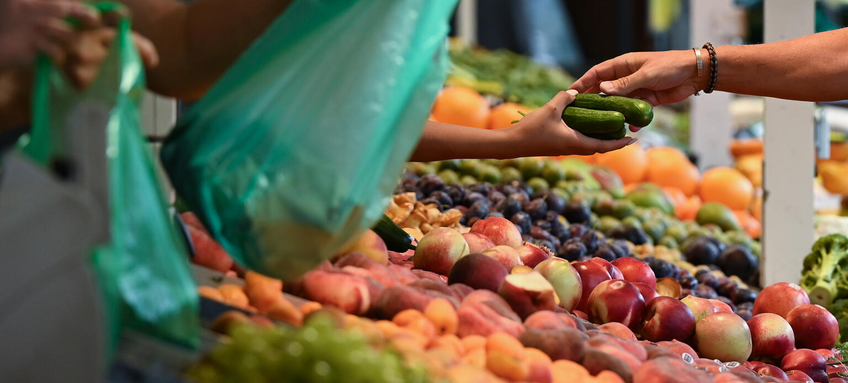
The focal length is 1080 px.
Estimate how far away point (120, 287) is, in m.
0.806
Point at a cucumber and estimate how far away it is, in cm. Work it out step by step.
Position in the image: (618, 104)
Opposite edges: (575, 96), (653, 115)
Span in pixels = sqrt((653 - 575)^2 + (115 - 96)^2) = 80 px
Physical span ≈ 9.2 cm
Depth = focal length * physical span / span in pixels = 1080 * 9.2 / 80 = 124.2 cm
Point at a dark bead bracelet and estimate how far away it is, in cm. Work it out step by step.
Position in the image: (711, 69)
Opposite edges: (711, 44), (711, 92)
Span in pixels = 92 - 44 = 48 px
Physical span ≈ 5.9 cm
Depth = focal length * physical span / span in pixels = 1080 * 5.9 / 48 = 132.8 cm
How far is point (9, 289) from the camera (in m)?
0.803
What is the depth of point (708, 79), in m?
1.356
